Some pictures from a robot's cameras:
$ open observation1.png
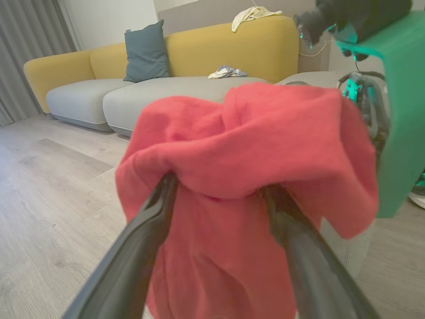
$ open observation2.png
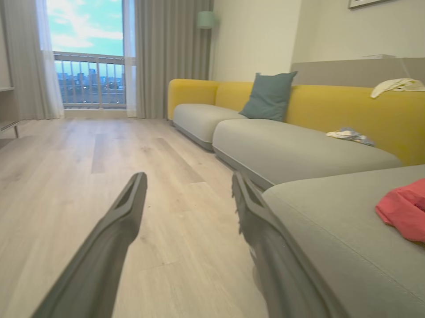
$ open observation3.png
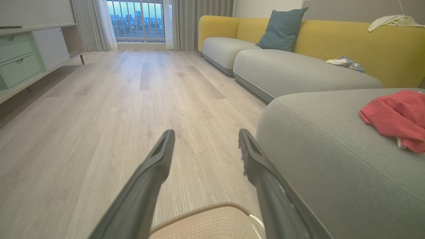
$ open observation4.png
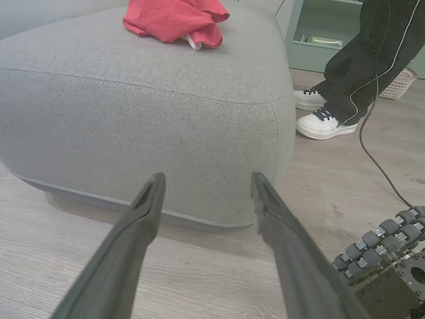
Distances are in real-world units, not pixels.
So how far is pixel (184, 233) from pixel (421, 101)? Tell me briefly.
About 5.3ft, straight-line.
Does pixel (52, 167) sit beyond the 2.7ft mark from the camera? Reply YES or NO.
NO
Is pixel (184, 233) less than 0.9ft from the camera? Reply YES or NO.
NO
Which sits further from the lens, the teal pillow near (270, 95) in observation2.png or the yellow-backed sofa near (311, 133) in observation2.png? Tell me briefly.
The teal pillow is the farther one.
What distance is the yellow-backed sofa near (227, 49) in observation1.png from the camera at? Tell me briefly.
Roughly 4.8ft.
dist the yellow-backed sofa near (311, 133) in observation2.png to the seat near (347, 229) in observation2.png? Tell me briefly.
Around 3.5ft.
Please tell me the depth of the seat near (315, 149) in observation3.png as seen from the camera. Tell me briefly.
Estimated at 1.5ft.
